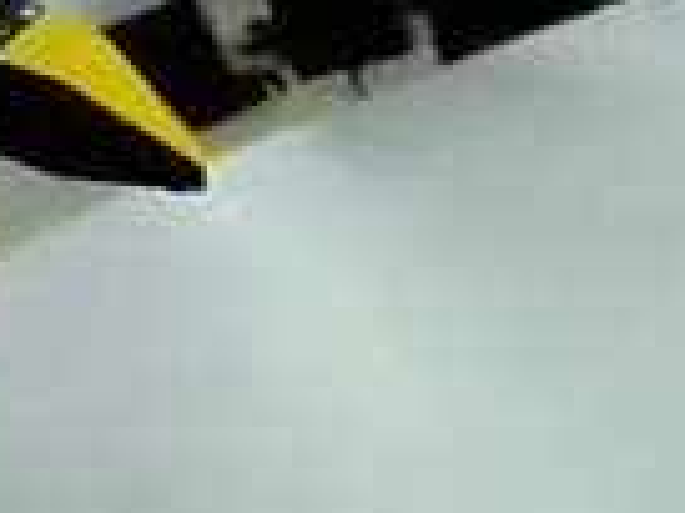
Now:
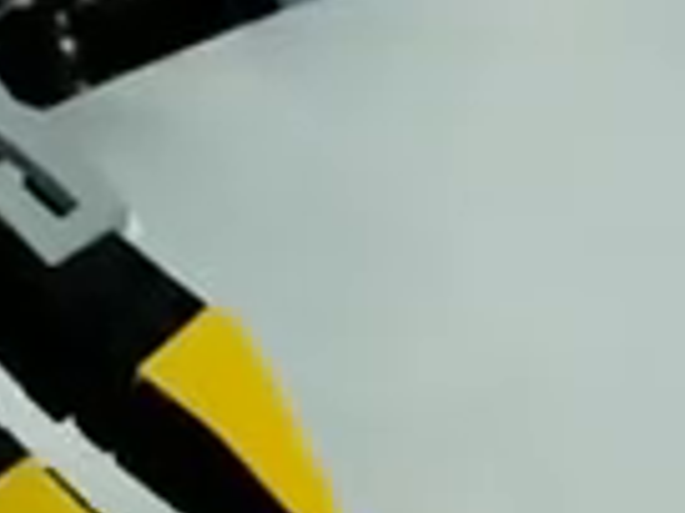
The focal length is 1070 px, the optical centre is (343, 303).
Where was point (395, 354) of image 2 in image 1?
out of view
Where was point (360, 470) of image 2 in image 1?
out of view
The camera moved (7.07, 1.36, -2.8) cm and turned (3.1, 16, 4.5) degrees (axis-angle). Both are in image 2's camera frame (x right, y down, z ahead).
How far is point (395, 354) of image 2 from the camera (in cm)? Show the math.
Same point in image 1: out of view, so can't triangulate
Depth: about 27.1 cm
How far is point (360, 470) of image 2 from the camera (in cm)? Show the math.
Same point in image 1: out of view, so can't triangulate
Depth: about 23.0 cm
